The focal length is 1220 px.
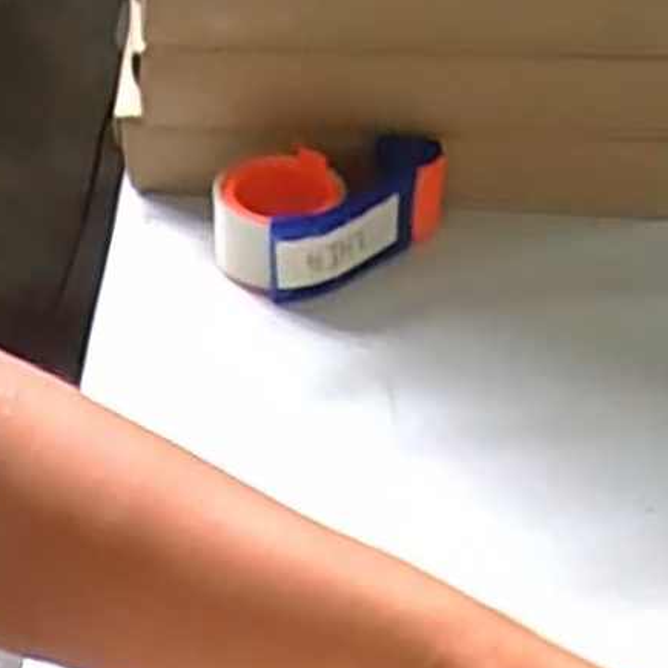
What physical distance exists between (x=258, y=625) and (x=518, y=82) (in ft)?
1.813

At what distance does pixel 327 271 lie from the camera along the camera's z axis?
0.760 m

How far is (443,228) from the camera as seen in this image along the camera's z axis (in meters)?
0.831

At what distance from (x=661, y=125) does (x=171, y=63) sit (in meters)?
0.327

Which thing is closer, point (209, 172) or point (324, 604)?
point (324, 604)

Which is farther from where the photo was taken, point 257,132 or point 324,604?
point 257,132

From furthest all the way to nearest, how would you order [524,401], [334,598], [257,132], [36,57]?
[36,57] → [257,132] → [524,401] → [334,598]

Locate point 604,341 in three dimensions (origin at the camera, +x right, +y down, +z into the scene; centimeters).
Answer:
(16.4, 0.5, 74.8)

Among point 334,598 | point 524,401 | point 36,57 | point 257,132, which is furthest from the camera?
point 36,57

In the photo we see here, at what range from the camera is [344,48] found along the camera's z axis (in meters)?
0.742

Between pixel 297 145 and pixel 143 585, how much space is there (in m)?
0.510

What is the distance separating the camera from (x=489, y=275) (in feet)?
2.569

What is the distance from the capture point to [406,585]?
0.989ft

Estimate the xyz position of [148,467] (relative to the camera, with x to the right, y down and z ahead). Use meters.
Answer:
(-0.050, 0.036, 0.326)

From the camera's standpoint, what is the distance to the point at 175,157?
2.665 ft

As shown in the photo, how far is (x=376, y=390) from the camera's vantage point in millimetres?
710

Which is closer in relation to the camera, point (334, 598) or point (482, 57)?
point (334, 598)

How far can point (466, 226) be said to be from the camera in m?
0.838

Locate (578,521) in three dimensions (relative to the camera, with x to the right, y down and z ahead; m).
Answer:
(0.130, 0.100, 0.650)

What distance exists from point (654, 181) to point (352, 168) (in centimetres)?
21.2

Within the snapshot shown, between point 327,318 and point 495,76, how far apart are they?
18.8cm

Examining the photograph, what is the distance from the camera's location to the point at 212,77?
0.760 metres

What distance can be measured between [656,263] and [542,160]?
0.338ft
